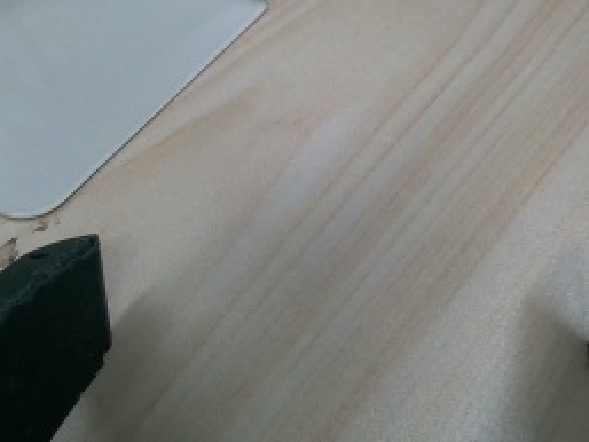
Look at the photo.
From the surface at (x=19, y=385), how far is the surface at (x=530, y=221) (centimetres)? 9.9 cm
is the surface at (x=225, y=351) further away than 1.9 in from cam yes
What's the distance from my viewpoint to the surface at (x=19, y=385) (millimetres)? 63 mm
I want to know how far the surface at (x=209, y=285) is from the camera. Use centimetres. 10.2 cm
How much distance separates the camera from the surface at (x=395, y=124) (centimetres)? 11.9 cm
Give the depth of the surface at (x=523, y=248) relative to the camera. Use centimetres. 10.4 cm
